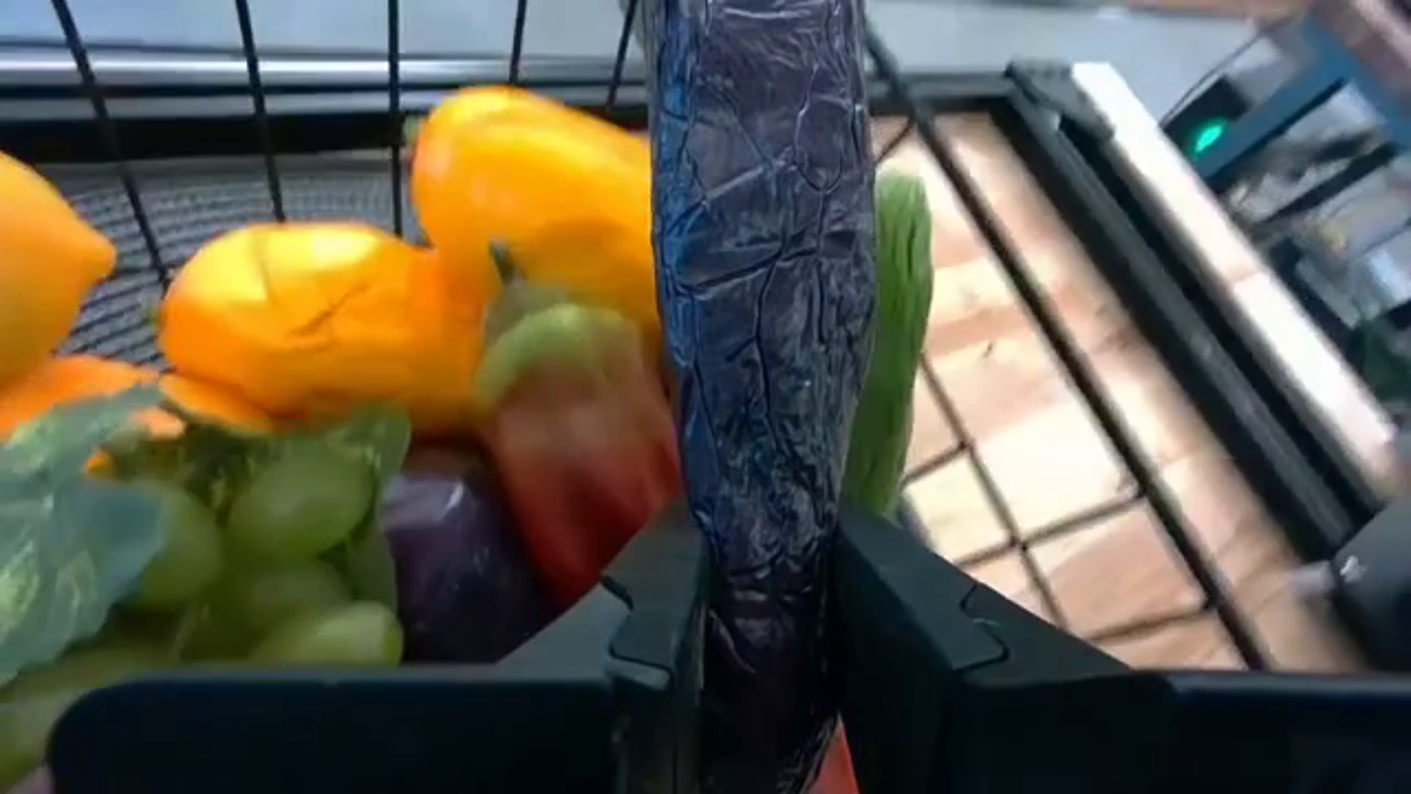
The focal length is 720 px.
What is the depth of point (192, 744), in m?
0.034
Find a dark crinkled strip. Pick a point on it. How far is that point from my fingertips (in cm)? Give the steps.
Where the fingertips would meet: at (777, 528), depth ≈ 11.0 cm
Dark crinkled strip: at (761, 287), depth ≈ 8.4 cm
Forward = object depth − fingertip depth = 8.4 − 11.0 = -2.6 cm
Right of the fingertips ≈ -0.4 cm
Down from the fingertips ≈ -3.3 cm
Total distance = √(forward² + right² + down²) = √((-2.6)² + (-0.4)² + (-3.3)²) = 4.2 cm
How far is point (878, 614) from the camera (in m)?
0.079
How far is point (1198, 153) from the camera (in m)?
1.306
